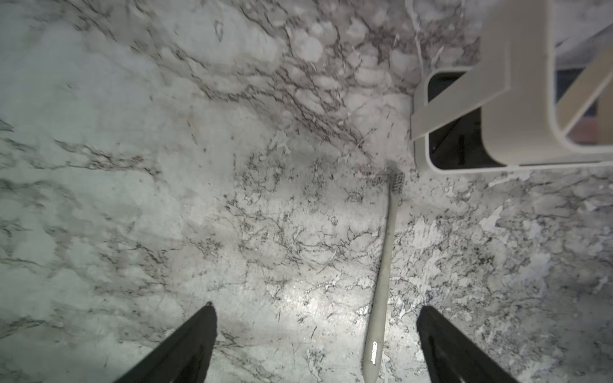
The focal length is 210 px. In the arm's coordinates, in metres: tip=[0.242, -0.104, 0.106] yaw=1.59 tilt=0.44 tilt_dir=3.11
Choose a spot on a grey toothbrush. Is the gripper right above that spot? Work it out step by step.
Grey toothbrush: at (375, 334)
Spot straight below the gripper: (311, 252)
Error right in the image ≈ 0.058 m
Error up in the image ≈ -0.070 m
Image right, in the arm's axes = (cos(yaw), sin(yaw)) = (cos(1.59), sin(1.59)) = (-0.019, 1.000)
Image up, in the arm's axes = (-sin(yaw), cos(yaw)) = (-1.000, -0.019)
Move = error right · image right + error up · image up = 0.058 · (-0.019, 1.000) + (-0.070) · (-1.000, -0.019) = (0.069, 0.059) m
Goal = tip + move = (0.242, -0.104) + (0.069, 0.059) = (0.311, -0.045) m
Length of the move = √(0.069² + 0.059²) = 0.091 m
Lined up (within 0.02 m)? 0.091 ≥ 0.02, so no
